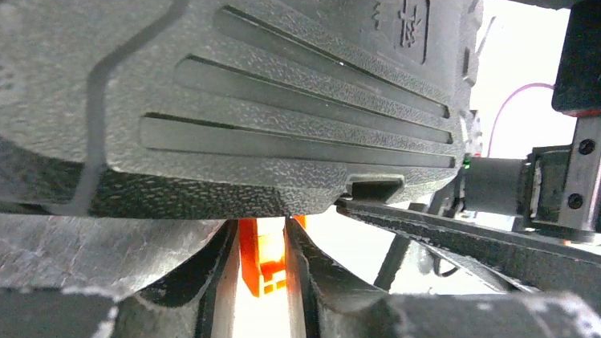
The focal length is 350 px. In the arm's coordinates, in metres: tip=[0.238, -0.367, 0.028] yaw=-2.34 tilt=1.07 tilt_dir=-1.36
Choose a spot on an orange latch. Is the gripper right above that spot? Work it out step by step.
Orange latch: at (270, 269)
Going straight down, the gripper lands at: (262, 225)
Error right in the picture ≈ -0.005 m (measured parallel to the ground, though from here the point appears right of the landing spot)
Error up in the picture ≈ -0.016 m
Picture right, in the arm's axes = (cos(yaw), sin(yaw)) = (cos(-2.34), sin(-2.34)) = (-0.696, -0.718)
Picture up, in the arm's axes = (-sin(yaw), cos(yaw)) = (0.718, -0.696)
Move = error right × picture right + error up × picture up = -0.005 × (-0.696, -0.718) + (-0.016) × (0.718, -0.696) = (-0.008, 0.015) m
Target = tip + move = (0.238, -0.367) + (-0.008, 0.015) = (0.230, -0.352) m
Distance to move = √((-0.008)² + 0.015²) = 0.017 m
Lined up (within 0.02 m)? 0.017 < 0.02, so yes
